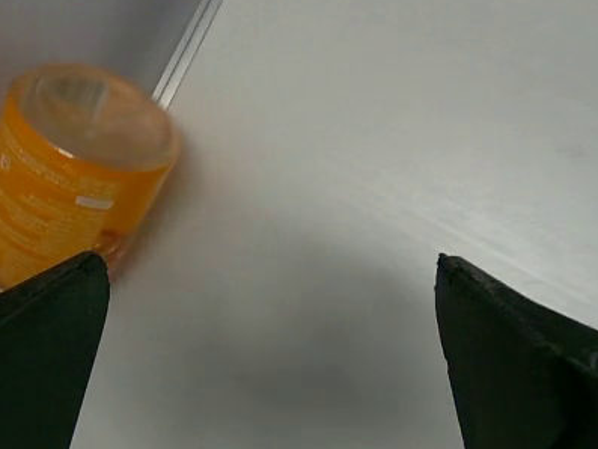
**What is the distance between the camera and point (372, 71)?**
The depth at point (372, 71) is 25.8 cm.

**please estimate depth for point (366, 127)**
From the lens, point (366, 127) is about 25.7 cm away.

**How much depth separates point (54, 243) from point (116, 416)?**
Along the viewing axis, point (116, 416) lies beyond point (54, 243) by 3.7 cm.

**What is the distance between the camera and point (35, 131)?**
Seen from the camera, point (35, 131) lies at a depth of 21.1 cm.

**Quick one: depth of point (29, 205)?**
From the viewpoint of this photo, point (29, 205) is 22.1 cm away.

